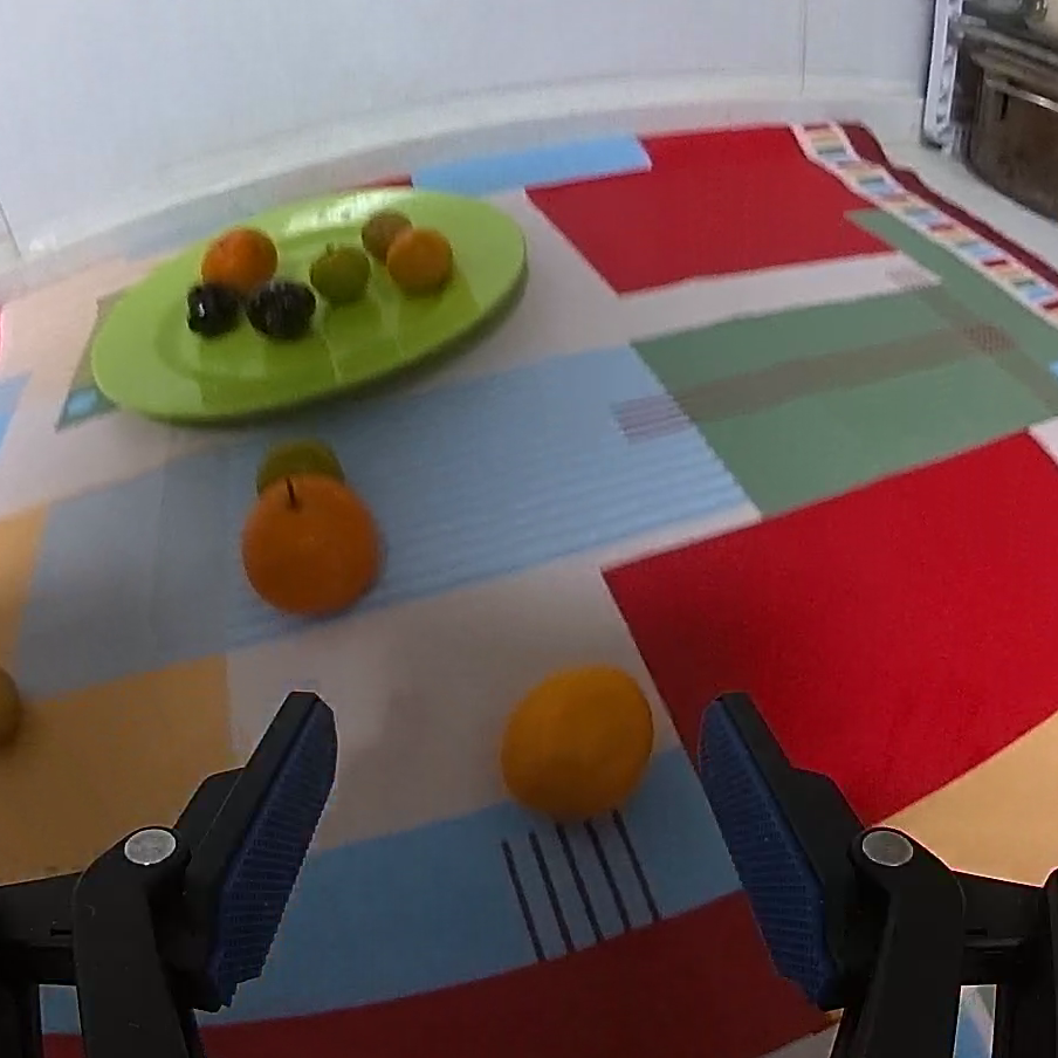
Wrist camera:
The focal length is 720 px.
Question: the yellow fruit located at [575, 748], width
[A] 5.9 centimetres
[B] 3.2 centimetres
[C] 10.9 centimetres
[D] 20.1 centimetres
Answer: B

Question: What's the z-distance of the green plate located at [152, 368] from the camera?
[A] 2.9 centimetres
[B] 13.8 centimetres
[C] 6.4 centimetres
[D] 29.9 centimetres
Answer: D

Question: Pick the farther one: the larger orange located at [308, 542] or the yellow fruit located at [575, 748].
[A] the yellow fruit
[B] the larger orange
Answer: B

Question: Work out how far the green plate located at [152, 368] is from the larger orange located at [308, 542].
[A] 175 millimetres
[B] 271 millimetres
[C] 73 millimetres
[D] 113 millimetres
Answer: A

